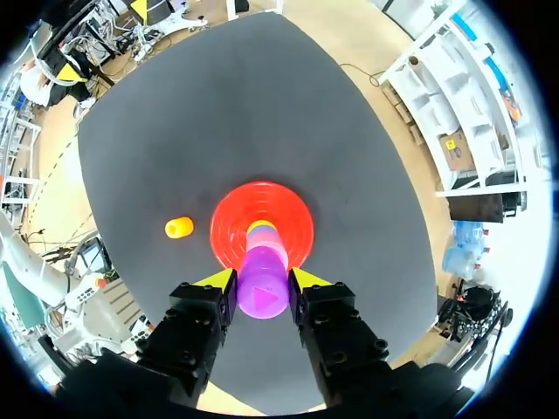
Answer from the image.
distance camera to the spot at pixel (415, 180): 107 cm
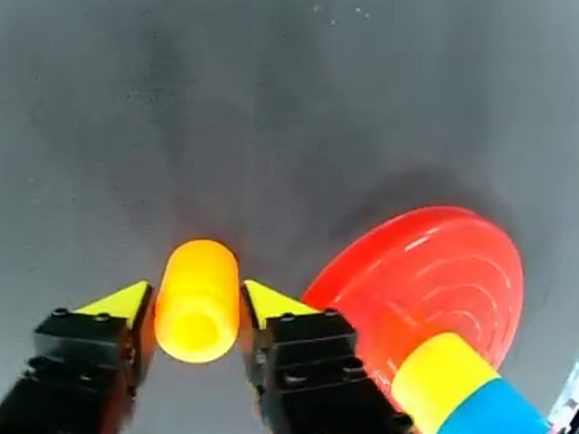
distance camera to the spot at pixel (85, 356): 7 cm
